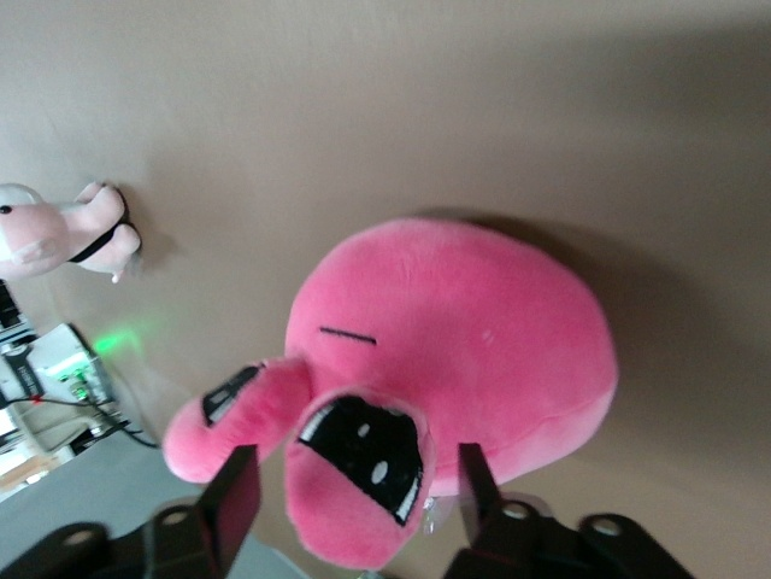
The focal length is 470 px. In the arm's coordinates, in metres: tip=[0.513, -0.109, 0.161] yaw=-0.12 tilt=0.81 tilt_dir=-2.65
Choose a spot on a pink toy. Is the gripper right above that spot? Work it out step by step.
Pink toy: at (457, 350)
Where the gripper would land: (363, 456)
Offset right in the image ~ -0.002 m
Offset up in the image ~ 0.008 m
Image right, in the arm's axes = (cos(yaw), sin(yaw)) = (cos(-0.12), sin(-0.12)) = (0.993, -0.120)
Image up, in the arm's axes = (-sin(yaw), cos(yaw)) = (0.120, 0.993)
Move = offset right * image right + offset up * image up = -0.002 * (0.993, -0.120) + 0.008 * (0.120, 0.993) = (-0.001, 0.008) m
Target = tip + move = (0.513, -0.109) + (-0.001, 0.008) = (0.512, -0.101) m
Length of the move = sqrt((-0.001)**2 + 0.008**2) = 0.008 m
Lined up (within 0.02 m)? 0.008 < 0.02, so yes
